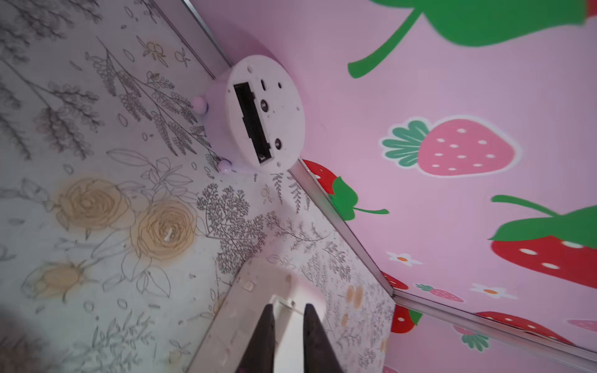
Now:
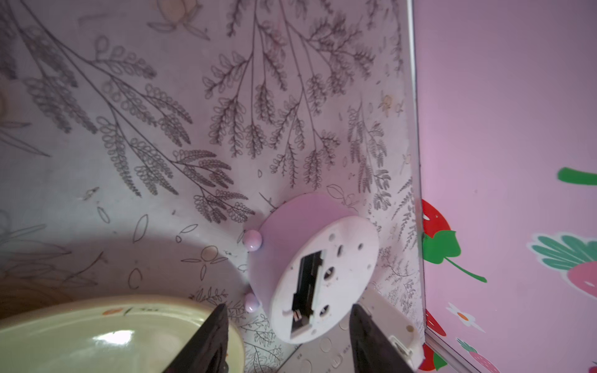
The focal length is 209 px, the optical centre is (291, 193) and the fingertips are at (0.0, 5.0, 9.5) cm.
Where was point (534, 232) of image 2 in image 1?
[377, 140]
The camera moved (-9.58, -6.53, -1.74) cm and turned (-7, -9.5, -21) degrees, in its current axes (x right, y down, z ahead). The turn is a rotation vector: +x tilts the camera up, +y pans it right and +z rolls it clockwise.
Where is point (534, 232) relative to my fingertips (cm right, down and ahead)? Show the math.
In image 1: (377, 140)
Lens distortion: small
Without the rotation = (377, 140) rotated by (7, 9.5, 21) degrees = (444, 152)
Parallax in x = 444 - 534 = -90 px
Pixels from centre = 444 - 291 = 153 px
Depth = (focal length * move right - pixels from centre * move ahead) / parallax = (209 * (-9.58) - 153 * (-1.74)) / (-90) = (-2002.22 - (-266.22)) / (-90) = -1736 / (-90) = 19.3 cm
Right of the camera ~ 22.5 cm
Down from the camera ~ 3.3 cm
Offset = (right, down, depth) - fingertips = (22.5, 3.3, 19.3) - (0.0, 5.0, 9.5) = (22.5, -1.7, 9.8) cm
Would the fingertips close on that exact spot? no
